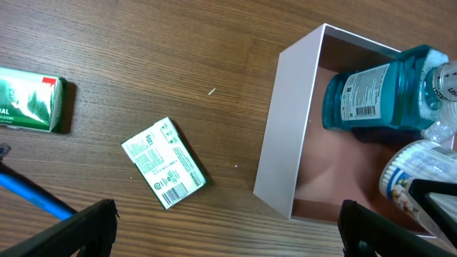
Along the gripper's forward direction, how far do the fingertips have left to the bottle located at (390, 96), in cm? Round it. 14 cm from the fingertips.
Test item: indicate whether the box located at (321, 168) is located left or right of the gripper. Hmm, right.
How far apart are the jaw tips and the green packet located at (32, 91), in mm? I'd put it at 233 mm.
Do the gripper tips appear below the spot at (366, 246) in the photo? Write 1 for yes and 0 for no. 0.
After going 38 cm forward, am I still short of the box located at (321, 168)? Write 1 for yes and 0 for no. 0
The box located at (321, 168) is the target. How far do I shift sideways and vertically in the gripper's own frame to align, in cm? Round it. Go 13 cm to the right and 12 cm down.
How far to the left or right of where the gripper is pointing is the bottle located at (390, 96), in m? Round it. From here, 0.16 m to the right.
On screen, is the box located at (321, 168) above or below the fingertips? The box located at (321, 168) appears above the fingertips in the photo.
